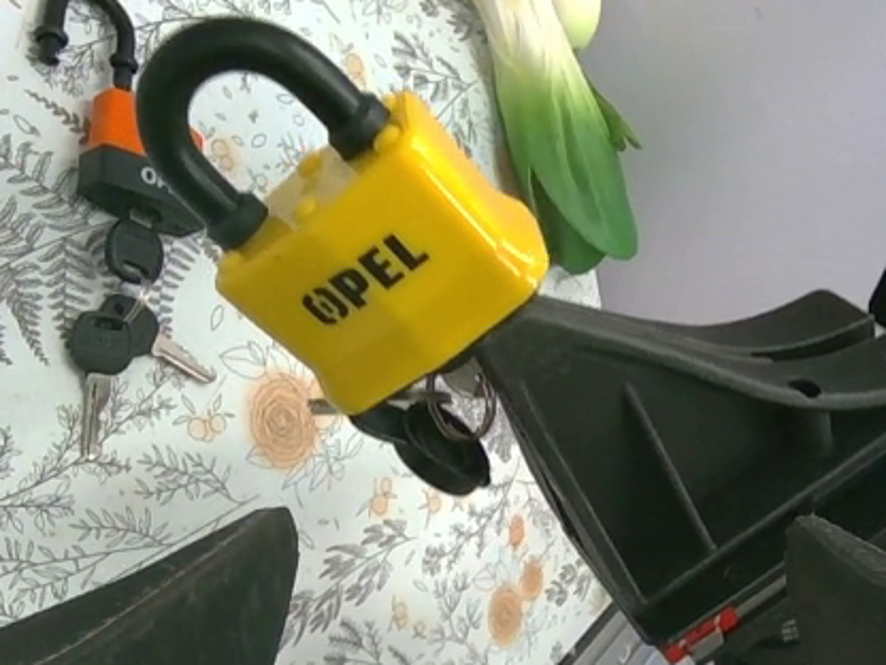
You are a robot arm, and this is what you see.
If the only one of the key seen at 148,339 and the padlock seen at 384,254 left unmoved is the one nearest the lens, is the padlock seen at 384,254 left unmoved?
yes
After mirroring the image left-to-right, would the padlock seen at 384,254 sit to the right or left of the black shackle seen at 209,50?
left
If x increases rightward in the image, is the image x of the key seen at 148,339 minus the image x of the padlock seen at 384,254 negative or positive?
negative
